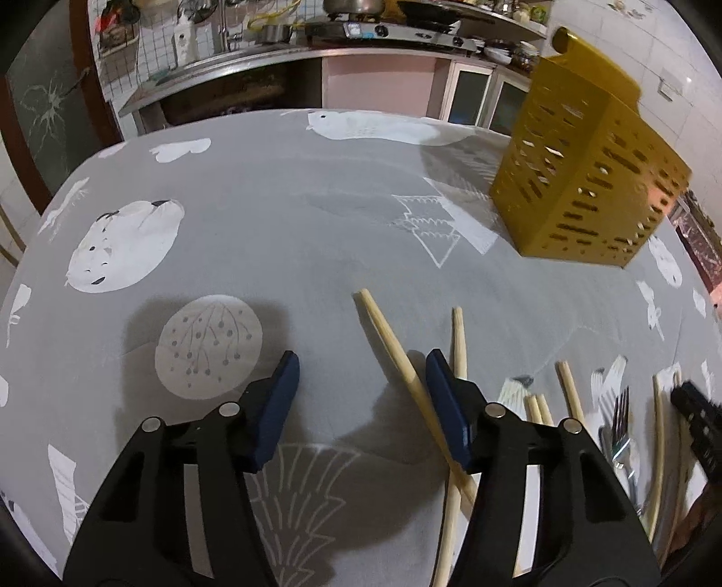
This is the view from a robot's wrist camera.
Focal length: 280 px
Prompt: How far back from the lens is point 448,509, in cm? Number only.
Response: 8.7

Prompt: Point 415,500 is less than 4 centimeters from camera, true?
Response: no

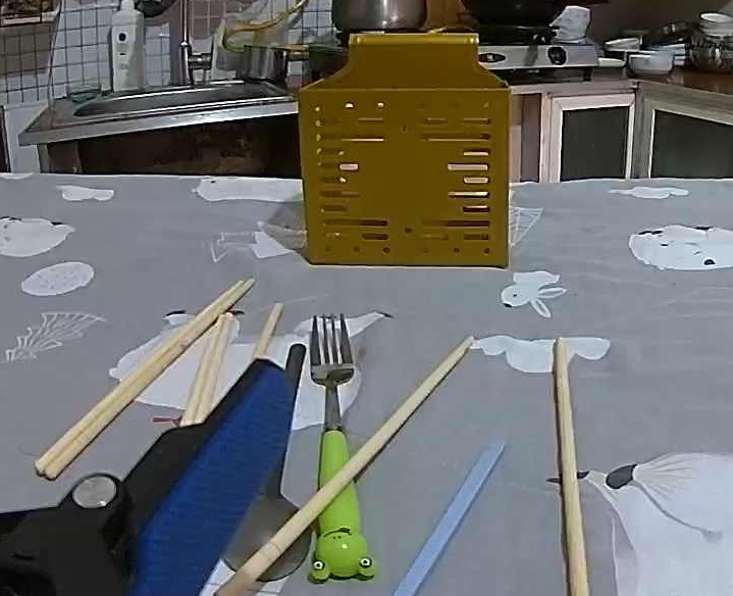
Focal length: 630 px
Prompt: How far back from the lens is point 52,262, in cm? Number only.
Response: 47.6

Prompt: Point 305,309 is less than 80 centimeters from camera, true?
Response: yes

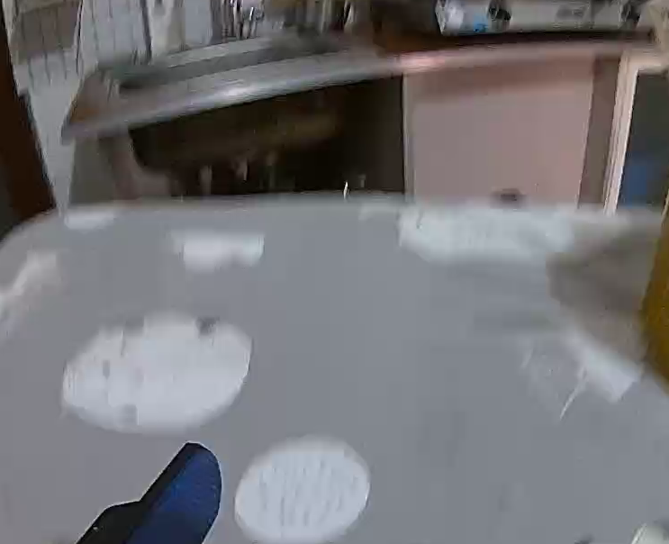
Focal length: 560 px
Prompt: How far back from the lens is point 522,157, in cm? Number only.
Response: 123.1

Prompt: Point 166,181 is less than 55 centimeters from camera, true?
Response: no

